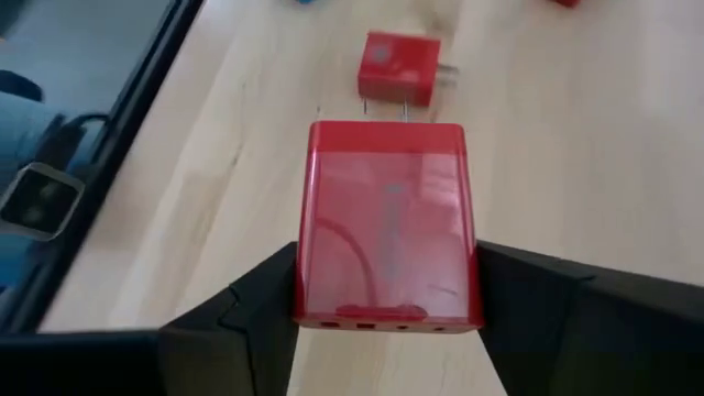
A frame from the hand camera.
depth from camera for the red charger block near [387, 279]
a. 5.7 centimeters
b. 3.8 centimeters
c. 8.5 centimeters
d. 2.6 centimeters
c
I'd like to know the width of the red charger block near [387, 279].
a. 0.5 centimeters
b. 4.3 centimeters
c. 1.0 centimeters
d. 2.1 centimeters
b
